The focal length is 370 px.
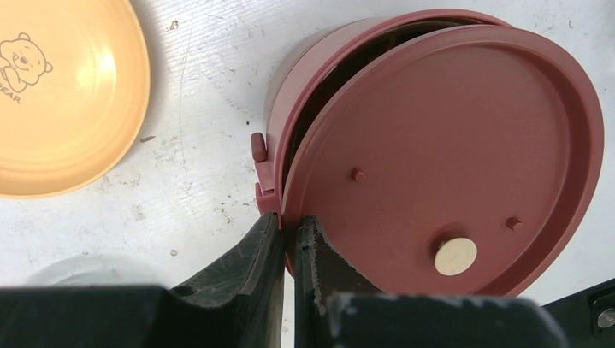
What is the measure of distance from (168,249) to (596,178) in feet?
1.056

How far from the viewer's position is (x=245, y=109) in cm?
31.0

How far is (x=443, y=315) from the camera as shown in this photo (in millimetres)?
31

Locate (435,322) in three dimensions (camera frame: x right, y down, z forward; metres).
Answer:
(0.011, 0.013, 0.031)

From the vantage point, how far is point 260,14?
11.29 inches

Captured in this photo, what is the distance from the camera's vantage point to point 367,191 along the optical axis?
0.150 metres

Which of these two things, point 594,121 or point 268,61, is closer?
point 594,121

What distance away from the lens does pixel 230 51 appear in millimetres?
293

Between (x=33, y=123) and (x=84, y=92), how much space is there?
4.7 cm

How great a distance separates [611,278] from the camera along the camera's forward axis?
44.3 centimetres

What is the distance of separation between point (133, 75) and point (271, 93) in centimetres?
10.4

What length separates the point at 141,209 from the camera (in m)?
0.325

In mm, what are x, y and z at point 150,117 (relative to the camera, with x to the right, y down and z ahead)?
(-128, -46, 300)

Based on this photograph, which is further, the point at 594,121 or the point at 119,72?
the point at 119,72

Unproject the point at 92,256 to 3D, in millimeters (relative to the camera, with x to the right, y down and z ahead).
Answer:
(-196, 75, 333)

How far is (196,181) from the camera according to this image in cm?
32.5

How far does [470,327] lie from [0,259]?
1.353 feet

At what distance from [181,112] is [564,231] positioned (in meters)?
0.270

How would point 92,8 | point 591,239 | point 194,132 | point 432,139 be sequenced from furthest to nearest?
point 591,239 → point 194,132 → point 92,8 → point 432,139

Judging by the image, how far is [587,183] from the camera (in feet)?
0.541

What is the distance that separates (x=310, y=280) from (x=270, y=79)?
0.248m

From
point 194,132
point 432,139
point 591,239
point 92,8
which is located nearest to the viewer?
point 432,139

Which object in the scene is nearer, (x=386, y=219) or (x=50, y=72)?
(x=386, y=219)
